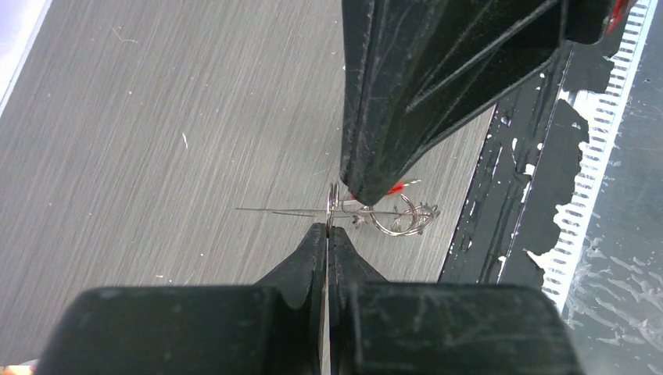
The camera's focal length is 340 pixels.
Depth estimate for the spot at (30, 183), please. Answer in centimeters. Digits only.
50.8
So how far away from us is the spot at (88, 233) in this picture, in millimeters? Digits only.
476
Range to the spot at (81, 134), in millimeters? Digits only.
502
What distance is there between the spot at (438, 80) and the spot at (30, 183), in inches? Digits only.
25.1
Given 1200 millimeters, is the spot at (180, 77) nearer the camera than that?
yes
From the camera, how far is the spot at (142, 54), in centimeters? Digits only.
50.3
